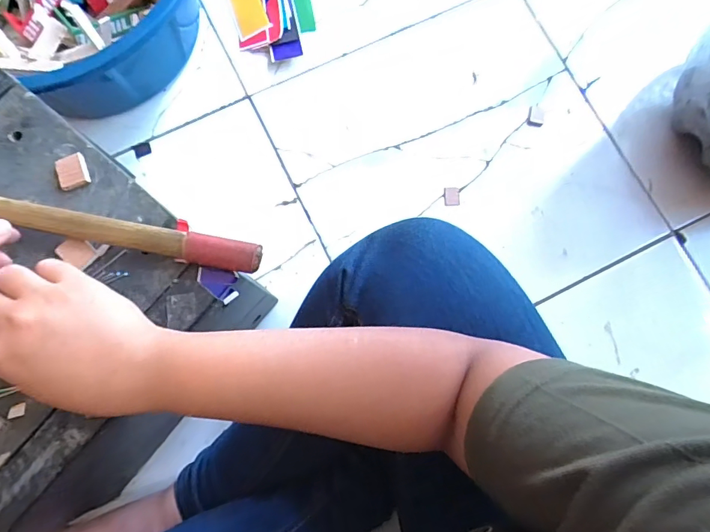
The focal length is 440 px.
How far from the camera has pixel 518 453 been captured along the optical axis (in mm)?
210

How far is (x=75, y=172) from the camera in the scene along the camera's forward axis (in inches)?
13.00

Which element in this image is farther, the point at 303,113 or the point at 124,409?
the point at 303,113

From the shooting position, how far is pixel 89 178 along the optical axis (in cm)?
33.3

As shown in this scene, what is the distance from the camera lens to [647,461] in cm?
16.7

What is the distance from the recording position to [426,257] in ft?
1.099

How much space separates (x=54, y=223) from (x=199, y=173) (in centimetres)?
26.4

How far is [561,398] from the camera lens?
0.212 meters

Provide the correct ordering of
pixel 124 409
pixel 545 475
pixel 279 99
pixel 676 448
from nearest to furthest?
1. pixel 676 448
2. pixel 545 475
3. pixel 124 409
4. pixel 279 99

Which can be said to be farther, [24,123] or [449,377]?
[24,123]

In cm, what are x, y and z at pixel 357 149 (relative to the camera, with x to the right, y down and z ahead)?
(0.3, -17.6, 66.2)

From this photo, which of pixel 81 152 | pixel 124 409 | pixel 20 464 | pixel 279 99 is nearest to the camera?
pixel 124 409

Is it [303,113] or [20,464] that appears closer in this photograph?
[20,464]

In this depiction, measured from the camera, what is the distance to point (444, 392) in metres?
0.257

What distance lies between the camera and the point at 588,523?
0.172 meters

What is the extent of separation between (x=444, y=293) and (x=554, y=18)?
0.525m

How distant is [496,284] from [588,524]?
19.4 centimetres

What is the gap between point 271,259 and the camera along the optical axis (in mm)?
535

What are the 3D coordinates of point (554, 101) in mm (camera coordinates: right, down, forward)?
(262, -216, 572)

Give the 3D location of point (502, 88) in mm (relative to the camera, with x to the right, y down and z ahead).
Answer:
(194, -234, 575)

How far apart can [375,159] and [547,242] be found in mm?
242

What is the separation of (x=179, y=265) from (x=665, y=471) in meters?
0.301

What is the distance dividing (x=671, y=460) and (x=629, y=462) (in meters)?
0.014
